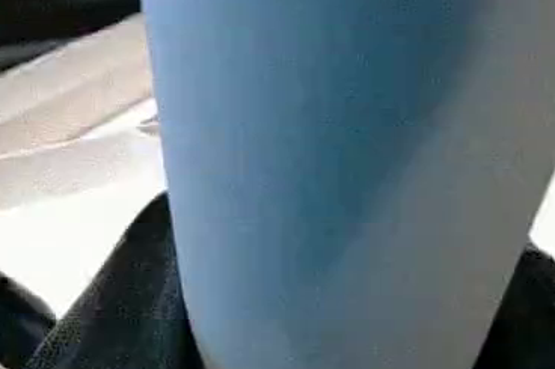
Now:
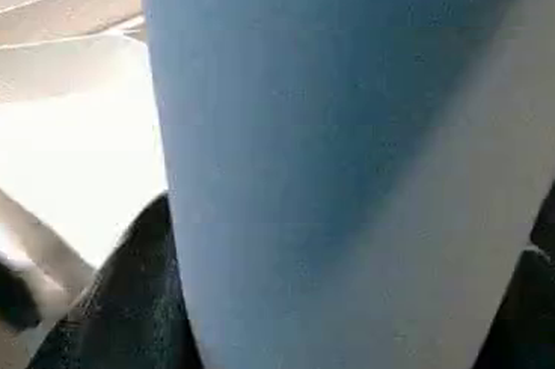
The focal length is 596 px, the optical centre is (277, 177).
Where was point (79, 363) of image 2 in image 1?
on the gripper
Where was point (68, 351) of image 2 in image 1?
on the gripper
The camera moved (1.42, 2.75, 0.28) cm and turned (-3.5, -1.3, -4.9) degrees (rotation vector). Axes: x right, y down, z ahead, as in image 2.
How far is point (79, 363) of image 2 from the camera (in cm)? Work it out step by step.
In image 1: it moves with the camera, so can't triangulate
Estimated depth ≈ 6.4 cm
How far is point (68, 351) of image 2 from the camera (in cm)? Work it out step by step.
In image 1: it moves with the camera, so can't triangulate
Estimated depth ≈ 6.6 cm
